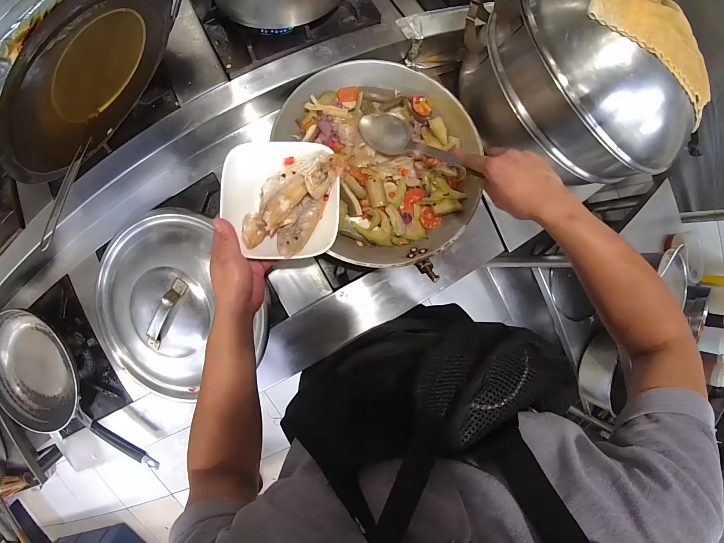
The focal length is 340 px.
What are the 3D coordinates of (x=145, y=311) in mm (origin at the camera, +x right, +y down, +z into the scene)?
(-390, 74, 525)

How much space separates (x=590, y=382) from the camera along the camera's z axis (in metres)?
0.911

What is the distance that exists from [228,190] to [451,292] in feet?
3.886

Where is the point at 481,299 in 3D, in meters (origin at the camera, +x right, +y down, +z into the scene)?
(0.520, 0.124, 1.425)

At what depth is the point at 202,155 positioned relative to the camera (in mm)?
579

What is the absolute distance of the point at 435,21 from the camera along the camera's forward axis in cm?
52.8

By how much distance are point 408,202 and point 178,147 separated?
45.0cm

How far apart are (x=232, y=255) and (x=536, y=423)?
35.8 centimetres

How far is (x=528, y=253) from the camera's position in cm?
120.8

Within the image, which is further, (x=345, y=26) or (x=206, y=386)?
(x=345, y=26)

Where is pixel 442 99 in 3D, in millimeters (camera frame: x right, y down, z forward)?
(149, -315, 559)

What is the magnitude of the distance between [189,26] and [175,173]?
296 mm

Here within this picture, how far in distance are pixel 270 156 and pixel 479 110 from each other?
0.400 m

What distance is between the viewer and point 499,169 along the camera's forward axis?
36.3 cm

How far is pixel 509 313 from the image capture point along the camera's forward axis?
1.319m

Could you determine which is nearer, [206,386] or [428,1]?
[206,386]

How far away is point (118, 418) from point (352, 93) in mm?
853

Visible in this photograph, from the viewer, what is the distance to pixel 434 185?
0.570m

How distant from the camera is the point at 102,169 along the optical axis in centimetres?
48.4

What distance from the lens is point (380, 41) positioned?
0.523 m
